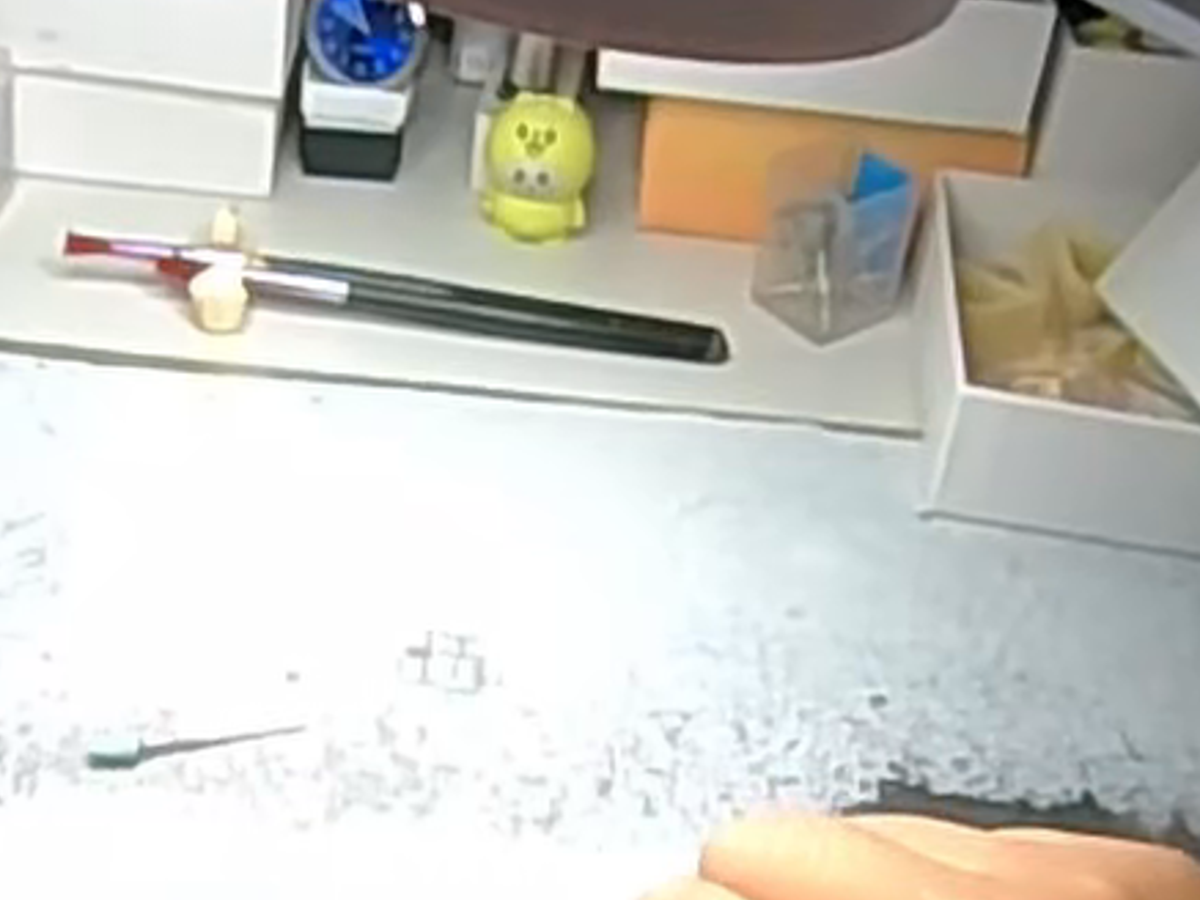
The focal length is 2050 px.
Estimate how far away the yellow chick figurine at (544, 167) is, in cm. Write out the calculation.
Opposite edges: (537, 91), (537, 245)
Real size ≈ 4.8 cm
Size in the image = 245 − 91 = 154 px
Distance = focal length × real size / size in the image = 2050 × 4.8 / 154 = 63.9 cm
